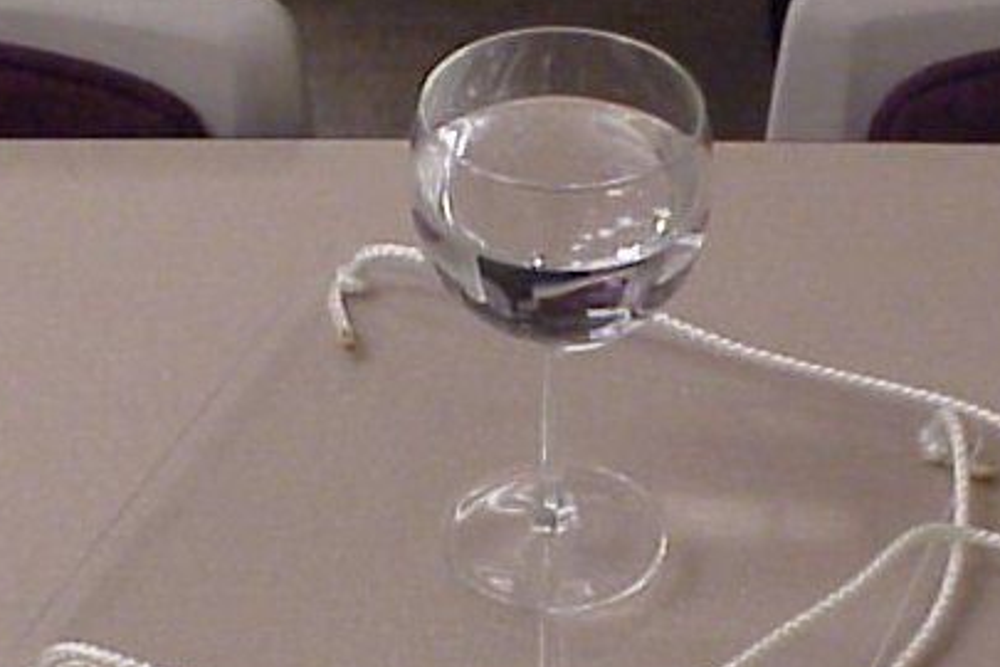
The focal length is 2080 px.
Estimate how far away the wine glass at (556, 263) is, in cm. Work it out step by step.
Edges: (560, 26), (560, 614)
Actual span ≈ 20.6 cm
Span in pixels = 614 − 26 = 588 px
Distance = focal length × actual span ÷ span in pixels = 2080 × 20.6 ÷ 588 = 72.9 cm
